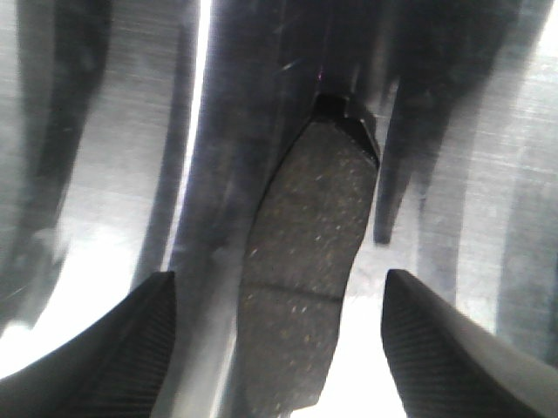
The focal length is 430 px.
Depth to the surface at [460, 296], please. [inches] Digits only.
5.5
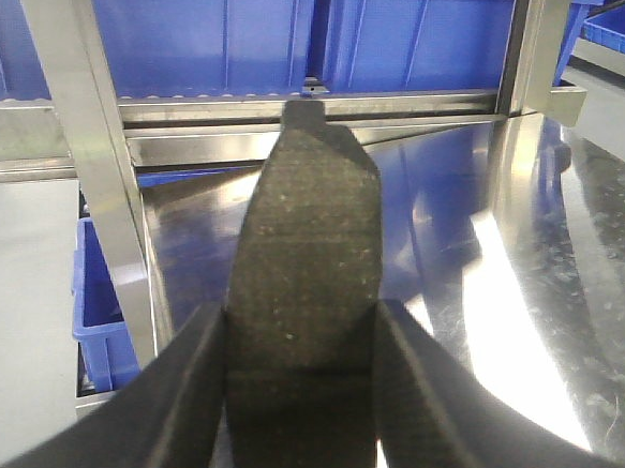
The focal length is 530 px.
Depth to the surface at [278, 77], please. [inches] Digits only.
30.9
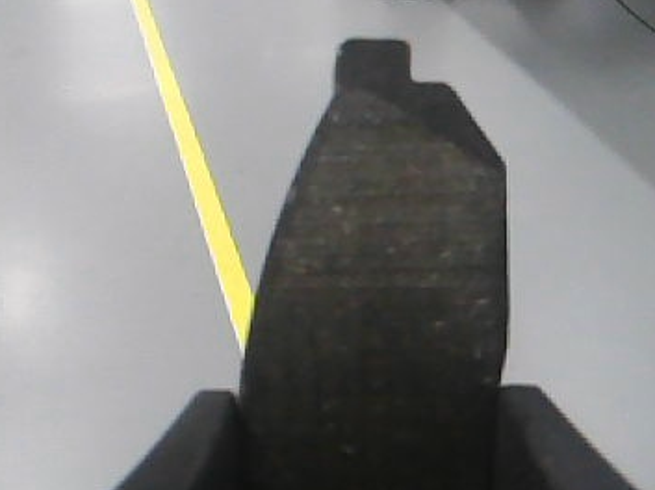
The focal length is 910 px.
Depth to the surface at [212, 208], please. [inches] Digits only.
81.9
